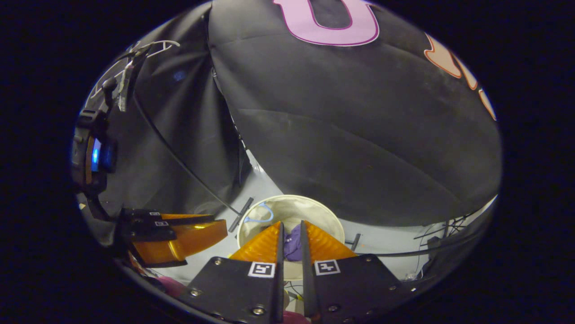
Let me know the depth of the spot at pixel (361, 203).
The spot at pixel (361, 203) sits about 0.633 m away.
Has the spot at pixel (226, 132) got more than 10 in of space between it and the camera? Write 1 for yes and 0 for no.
1
